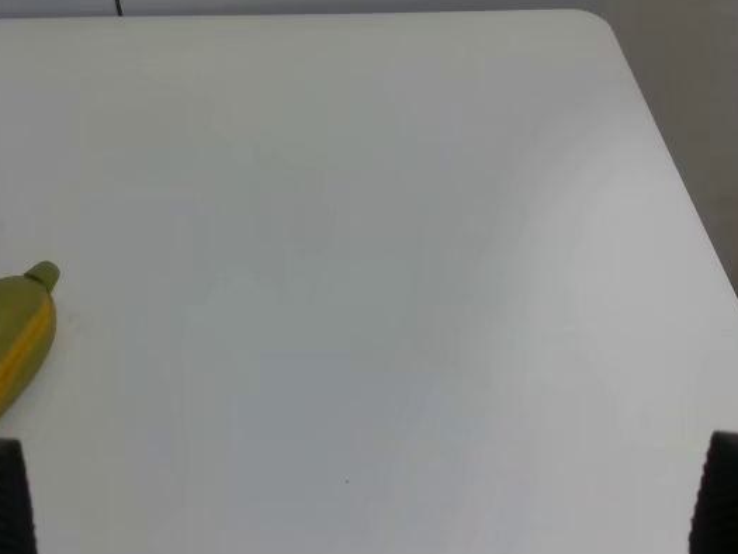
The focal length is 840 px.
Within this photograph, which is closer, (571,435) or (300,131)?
(571,435)

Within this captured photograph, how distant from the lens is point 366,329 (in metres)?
0.486

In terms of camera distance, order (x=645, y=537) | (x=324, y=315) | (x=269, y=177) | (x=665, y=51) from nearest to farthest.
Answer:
(x=645, y=537) → (x=324, y=315) → (x=269, y=177) → (x=665, y=51)

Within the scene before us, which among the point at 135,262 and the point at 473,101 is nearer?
the point at 135,262

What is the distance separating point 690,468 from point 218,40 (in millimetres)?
459

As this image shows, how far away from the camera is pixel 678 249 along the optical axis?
0.533 m

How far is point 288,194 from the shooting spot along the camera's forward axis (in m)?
0.556

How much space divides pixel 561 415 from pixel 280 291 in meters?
0.175

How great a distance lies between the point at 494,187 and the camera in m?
0.564

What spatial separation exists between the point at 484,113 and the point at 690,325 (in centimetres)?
21.4

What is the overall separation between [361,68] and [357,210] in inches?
5.95

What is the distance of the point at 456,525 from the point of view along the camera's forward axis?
41.2 centimetres

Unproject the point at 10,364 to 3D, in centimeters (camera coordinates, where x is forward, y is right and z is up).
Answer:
(43.4, -18.4, -4.5)

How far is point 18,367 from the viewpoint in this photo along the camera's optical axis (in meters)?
0.438

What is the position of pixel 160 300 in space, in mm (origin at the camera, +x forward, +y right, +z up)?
(497, -123, -14)

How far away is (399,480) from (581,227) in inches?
8.41

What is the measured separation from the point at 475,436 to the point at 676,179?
246 mm

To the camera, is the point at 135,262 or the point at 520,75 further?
the point at 520,75

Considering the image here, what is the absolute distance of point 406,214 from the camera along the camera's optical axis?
54.7 centimetres

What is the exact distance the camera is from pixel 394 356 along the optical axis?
1.558 feet

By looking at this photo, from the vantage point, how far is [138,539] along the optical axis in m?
0.403

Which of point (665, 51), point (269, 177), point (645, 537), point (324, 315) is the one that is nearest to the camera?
point (645, 537)

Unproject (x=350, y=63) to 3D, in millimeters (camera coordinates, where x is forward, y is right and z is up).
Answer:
(648, -14, 162)
